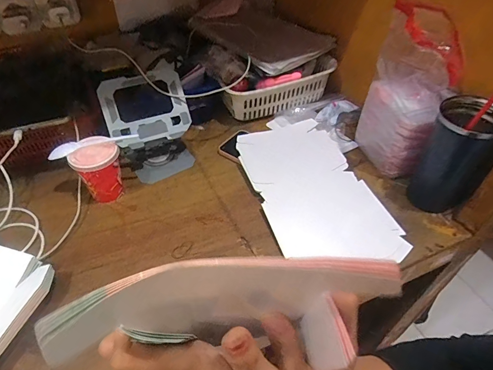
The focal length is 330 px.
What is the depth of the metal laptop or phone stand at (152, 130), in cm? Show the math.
Edges: (123, 77), (155, 183)
True size ≈ 20.3 cm
Apparent size = √((155 - 123)² + (183 - 77)²) = 111 px
Depth = focal length × true size / apparent size = 330 × 20.3 / 111 = 60.4 cm
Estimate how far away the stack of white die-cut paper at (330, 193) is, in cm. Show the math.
Edges: (290, 125), (397, 262)
True size ≈ 30.1 cm
Apparent size = √((397 - 290)² + (262 - 125)²) = 174 px
Depth = focal length × true size / apparent size = 330 × 30.1 / 174 = 57.1 cm
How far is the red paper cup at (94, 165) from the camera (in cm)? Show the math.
Edges: (99, 135), (99, 202)
True size ≈ 11.3 cm
Apparent size = 202 - 135 = 67 px
Depth = focal length × true size / apparent size = 330 × 11.3 / 67 = 55.7 cm
